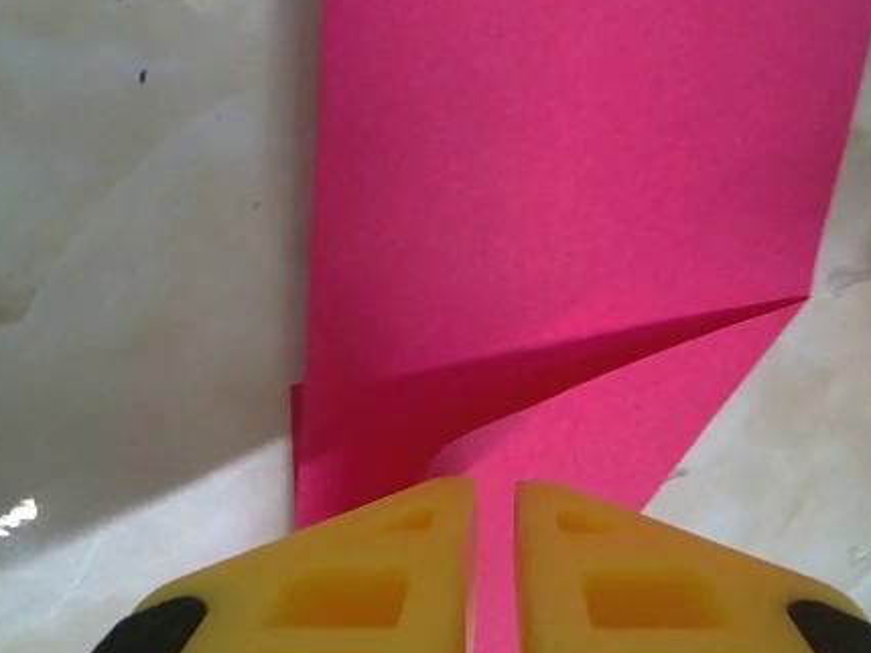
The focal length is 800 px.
Input: Measure the sideways offset of the paper at 608,98 from the jaws.
Output: About 1.5 centimeters to the right.
Input: How far must you still advance to be level with the paper at 608,98?
Output: 4.2 centimeters or so.
